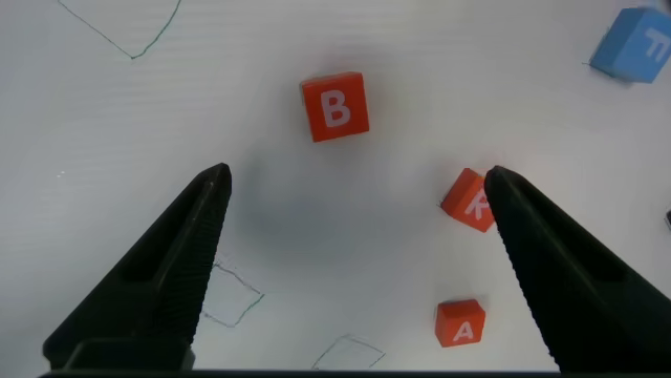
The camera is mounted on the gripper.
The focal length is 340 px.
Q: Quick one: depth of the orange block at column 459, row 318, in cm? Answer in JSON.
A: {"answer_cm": 23.8}
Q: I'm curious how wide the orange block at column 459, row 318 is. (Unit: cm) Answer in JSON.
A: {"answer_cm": 3.4}
